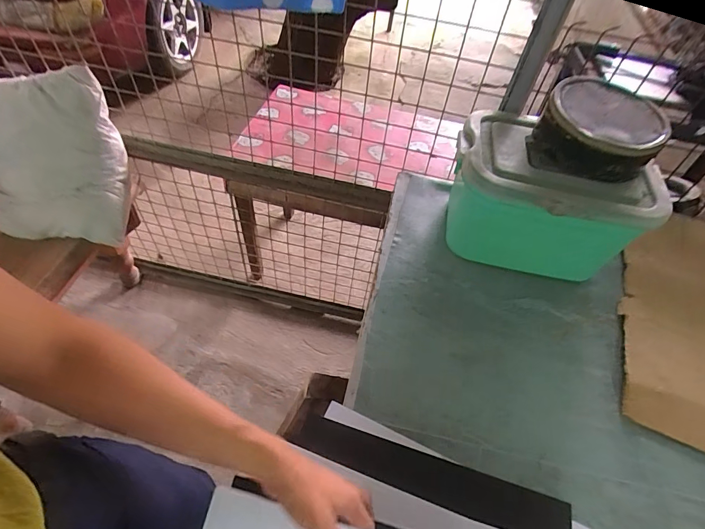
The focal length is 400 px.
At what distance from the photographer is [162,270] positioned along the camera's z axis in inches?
70.93

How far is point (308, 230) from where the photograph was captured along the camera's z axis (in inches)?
53.53

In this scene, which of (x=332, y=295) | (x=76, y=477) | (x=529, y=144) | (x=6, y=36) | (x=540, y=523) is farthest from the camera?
(x=332, y=295)

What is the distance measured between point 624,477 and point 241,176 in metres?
1.126

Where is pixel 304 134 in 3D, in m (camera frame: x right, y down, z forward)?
(-0.168, -0.455, 1.392)

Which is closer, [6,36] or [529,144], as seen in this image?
[529,144]

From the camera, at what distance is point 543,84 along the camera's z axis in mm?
845

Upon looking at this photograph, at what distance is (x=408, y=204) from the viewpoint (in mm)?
948

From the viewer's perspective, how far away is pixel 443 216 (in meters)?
0.932

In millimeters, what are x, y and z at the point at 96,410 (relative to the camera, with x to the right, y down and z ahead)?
(-218, 124, 340)

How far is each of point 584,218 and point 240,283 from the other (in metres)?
1.420

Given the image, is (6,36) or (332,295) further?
(332,295)

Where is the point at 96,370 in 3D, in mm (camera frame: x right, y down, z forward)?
(-210, 87, 326)

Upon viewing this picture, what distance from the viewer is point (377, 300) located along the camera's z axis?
75.3 cm

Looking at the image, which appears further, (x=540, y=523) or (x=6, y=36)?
(x=6, y=36)

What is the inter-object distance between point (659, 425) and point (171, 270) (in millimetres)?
1756

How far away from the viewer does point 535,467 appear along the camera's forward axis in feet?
1.959

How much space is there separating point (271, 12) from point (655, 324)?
3.175 ft

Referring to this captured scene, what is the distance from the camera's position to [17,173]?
1060mm

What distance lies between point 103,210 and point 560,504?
1.230 meters

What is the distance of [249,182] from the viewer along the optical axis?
122.0 cm

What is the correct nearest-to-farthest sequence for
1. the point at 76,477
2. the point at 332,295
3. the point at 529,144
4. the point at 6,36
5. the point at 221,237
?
the point at 76,477
the point at 529,144
the point at 6,36
the point at 221,237
the point at 332,295

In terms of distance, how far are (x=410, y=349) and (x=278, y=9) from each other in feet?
2.300
